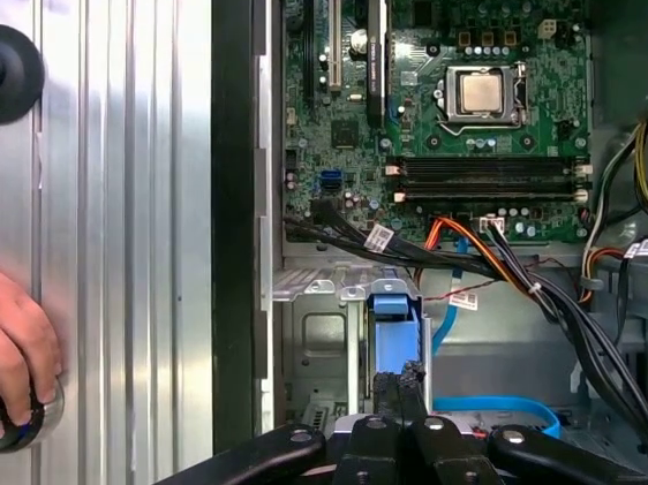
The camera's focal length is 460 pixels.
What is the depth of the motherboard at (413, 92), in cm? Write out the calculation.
True size ≈ 24.2 cm
Opposite edges: (286, 92), (587, 92)
Apparent size = 587 − 286 = 301 px
Depth = focal length × true size / apparent size = 460 × 24.2 / 301 = 37.0 cm
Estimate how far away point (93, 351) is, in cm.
38.3
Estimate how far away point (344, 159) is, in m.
0.364
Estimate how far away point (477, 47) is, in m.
0.362
